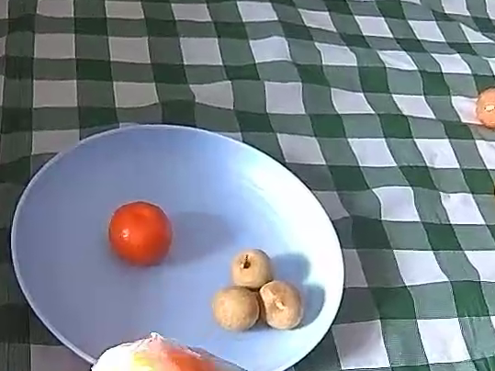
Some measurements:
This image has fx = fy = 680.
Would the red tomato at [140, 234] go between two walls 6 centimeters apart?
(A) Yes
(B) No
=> (A)
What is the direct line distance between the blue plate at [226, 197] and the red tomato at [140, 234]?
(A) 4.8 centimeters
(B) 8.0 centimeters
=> (B)
